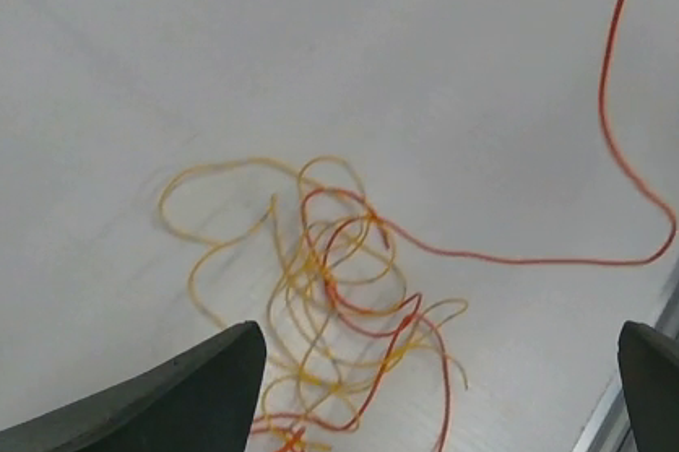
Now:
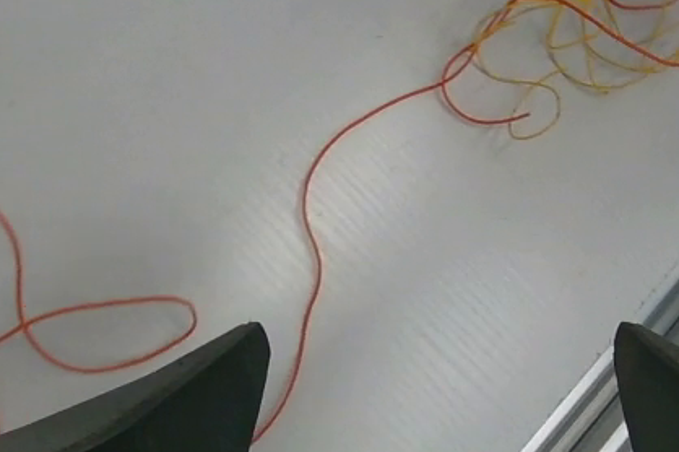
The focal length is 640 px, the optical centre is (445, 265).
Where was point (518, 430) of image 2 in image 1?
out of view
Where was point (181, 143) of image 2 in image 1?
[39, 356]
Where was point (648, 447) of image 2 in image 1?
on the gripper
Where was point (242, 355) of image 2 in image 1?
on the gripper
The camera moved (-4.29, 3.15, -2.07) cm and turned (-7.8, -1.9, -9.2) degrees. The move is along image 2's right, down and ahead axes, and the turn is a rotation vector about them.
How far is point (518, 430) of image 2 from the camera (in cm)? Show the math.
Match in image 1: out of view, so can't triangulate
Depth ~ 36.5 cm
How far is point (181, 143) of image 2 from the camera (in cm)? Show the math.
Match in image 1: (39, 356)
Lens distortion: small
Without the rotation = (39, 356) rotated by (7.8, 1.9, 9.2) degrees = (67, 205)
Disparity in x = 67 - 181 = -114 px
Pixels from centre = 67 - 445 = -378 px
Depth = (focal length * move right - pixels from centre * move ahead) / disparity = (640 * (-4.29) - (-378) * (-2.07)) / (-114) = (-2745.6 - 782.46) / (-114) = -3528.06 / (-114) = 30.9 cm
